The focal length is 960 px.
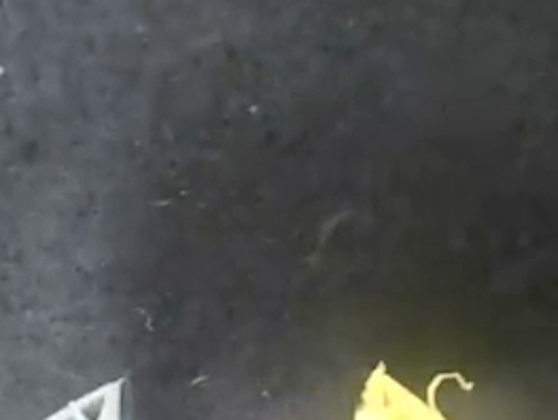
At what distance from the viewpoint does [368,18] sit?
0.111 meters

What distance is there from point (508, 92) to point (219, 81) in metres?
0.034

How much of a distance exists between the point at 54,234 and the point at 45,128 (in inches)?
0.54

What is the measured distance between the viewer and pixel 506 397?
132 millimetres

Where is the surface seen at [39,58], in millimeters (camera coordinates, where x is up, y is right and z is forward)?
(17, -27, 110)

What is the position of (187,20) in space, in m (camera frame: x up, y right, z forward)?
(0.021, -0.010, 0.109)

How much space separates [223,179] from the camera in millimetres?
117

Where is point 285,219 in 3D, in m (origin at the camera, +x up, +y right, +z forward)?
(-0.001, 0.001, 0.120)

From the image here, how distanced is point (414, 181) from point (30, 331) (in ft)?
0.172

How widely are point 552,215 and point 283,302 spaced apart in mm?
35

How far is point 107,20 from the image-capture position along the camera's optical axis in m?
0.109

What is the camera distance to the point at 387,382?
12.1 centimetres

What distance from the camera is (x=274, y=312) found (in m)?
0.124

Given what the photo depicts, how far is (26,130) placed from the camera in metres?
0.113

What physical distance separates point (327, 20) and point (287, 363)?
0.045 metres

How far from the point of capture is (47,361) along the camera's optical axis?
0.125m

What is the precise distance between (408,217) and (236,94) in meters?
0.026

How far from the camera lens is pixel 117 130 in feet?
0.372
